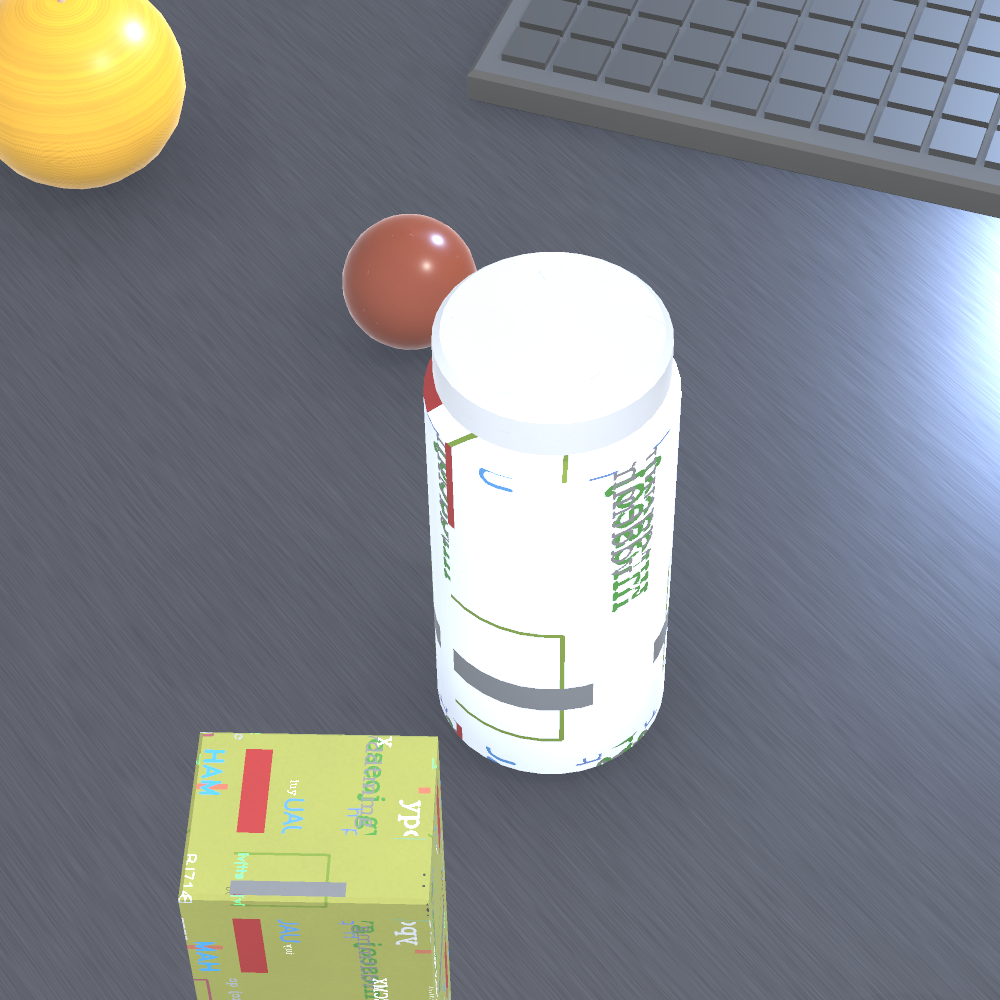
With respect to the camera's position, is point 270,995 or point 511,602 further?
point 511,602

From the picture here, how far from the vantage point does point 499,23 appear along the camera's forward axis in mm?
915

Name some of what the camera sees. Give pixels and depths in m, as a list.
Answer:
- ball [403, 278]: 0.796 m

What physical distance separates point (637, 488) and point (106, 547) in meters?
0.208

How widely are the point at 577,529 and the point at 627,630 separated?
5.0 centimetres

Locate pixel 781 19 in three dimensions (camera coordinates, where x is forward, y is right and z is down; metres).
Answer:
(0.909, 0.099, -0.169)

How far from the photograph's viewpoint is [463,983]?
0.675 meters

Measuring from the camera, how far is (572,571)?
0.646 metres

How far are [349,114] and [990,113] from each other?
221 millimetres

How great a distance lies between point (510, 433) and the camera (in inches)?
24.16

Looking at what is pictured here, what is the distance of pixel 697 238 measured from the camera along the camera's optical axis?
861 millimetres

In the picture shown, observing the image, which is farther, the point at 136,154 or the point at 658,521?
the point at 136,154

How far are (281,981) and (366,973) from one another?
0.017m

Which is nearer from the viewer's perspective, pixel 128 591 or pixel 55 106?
pixel 128 591

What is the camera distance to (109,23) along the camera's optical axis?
0.837 meters

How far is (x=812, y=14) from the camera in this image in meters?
0.912

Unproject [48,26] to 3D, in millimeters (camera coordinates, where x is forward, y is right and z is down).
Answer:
(834, -146, -153)

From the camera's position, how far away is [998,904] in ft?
2.260
